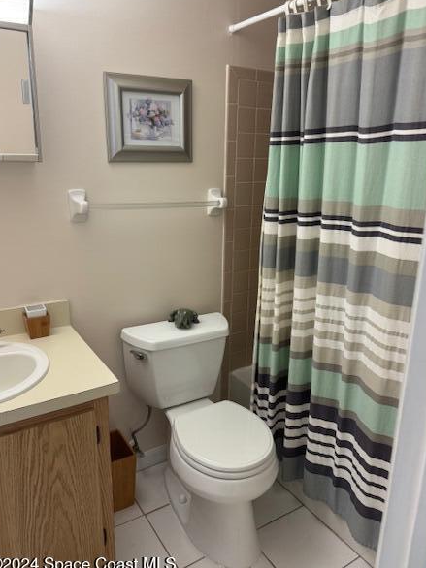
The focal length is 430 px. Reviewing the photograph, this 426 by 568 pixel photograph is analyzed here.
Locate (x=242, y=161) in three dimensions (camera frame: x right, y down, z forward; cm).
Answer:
(14, -58, 204)

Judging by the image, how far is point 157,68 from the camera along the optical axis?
1738mm

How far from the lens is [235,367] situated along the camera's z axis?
7.57ft

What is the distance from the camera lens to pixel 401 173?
4.06 feet

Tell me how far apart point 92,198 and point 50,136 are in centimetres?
27

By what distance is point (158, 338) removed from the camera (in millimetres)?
1778

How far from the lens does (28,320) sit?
5.25 ft

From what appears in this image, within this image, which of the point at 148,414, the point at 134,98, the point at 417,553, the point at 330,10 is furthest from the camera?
the point at 148,414

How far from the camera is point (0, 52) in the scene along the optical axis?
1392mm

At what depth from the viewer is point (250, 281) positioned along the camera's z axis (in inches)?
87.8

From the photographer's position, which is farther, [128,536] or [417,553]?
[128,536]

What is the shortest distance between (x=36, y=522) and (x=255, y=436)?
77 centimetres

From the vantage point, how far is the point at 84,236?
5.69ft

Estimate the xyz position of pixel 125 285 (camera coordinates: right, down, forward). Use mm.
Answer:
(-377, 6, 1881)

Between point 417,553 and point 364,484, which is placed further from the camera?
point 364,484

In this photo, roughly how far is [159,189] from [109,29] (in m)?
0.61

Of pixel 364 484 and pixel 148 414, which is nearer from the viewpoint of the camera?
pixel 364 484

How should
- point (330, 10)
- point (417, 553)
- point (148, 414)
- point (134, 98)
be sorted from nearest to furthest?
1. point (417, 553)
2. point (330, 10)
3. point (134, 98)
4. point (148, 414)

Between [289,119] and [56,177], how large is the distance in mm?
895

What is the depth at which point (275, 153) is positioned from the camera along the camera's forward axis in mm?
1663

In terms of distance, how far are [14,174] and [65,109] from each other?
31 cm

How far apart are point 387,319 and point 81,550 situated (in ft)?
4.06

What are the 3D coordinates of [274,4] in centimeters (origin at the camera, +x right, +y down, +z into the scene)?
(28, -127, 196)
